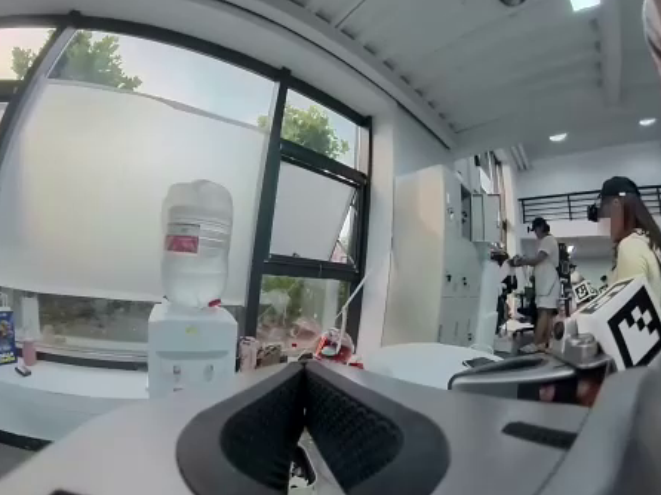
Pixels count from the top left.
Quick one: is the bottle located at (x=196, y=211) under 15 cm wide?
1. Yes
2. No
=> 2
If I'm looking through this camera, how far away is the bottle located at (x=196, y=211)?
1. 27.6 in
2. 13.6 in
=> 1
